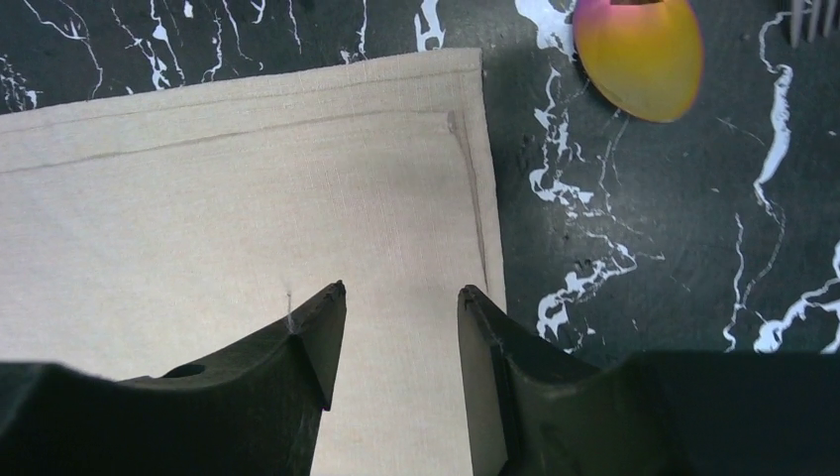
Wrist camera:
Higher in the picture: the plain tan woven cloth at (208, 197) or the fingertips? the plain tan woven cloth at (208, 197)
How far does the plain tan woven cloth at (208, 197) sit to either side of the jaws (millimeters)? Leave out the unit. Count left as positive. 113
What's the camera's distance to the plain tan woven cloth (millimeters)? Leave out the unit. 246
